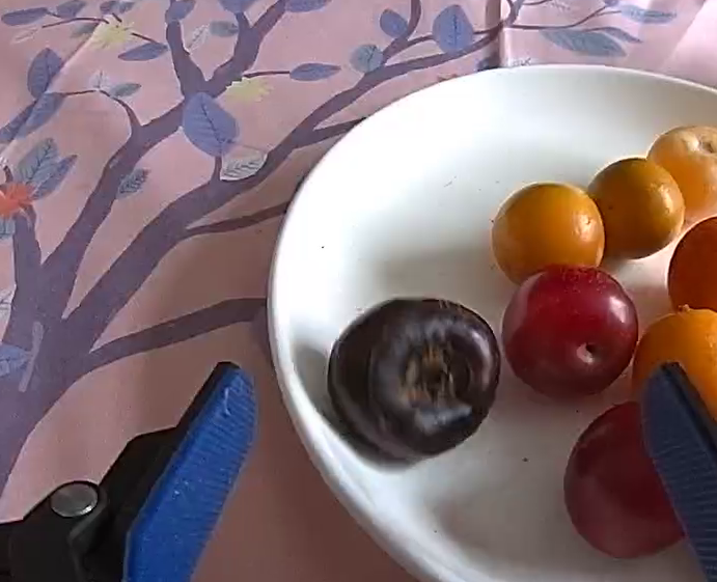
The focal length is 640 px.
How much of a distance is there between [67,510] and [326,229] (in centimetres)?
14.5

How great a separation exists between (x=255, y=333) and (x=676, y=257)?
0.14 m

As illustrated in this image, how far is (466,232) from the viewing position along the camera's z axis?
0.23 m

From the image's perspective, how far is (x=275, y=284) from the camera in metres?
0.18

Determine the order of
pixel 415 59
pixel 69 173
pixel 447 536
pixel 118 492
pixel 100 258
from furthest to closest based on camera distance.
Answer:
1. pixel 415 59
2. pixel 69 173
3. pixel 100 258
4. pixel 447 536
5. pixel 118 492

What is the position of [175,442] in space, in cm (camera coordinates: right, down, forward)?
(-2.7, 2.3, 9.0)

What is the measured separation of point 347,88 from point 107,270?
156 millimetres

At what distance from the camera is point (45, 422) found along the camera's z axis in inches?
7.49

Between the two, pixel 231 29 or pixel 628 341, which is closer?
pixel 628 341

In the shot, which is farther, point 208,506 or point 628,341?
point 628,341

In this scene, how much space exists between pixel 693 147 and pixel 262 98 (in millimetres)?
209

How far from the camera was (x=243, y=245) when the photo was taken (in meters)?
0.24

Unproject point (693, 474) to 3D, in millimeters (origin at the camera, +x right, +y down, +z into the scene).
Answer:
(51, 31, 88)

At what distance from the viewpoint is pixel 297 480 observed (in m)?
0.18

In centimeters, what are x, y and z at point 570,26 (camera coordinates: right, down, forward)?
(13.0, -16.4, 35.8)

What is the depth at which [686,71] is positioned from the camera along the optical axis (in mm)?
331

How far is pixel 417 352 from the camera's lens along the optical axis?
0.16 m

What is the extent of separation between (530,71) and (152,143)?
0.585ft

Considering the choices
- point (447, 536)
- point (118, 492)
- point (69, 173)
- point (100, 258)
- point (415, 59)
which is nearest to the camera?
point (118, 492)

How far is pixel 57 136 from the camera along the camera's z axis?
29.6cm

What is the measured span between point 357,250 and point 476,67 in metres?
0.17

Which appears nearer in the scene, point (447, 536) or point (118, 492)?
point (118, 492)

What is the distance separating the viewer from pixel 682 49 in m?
0.35
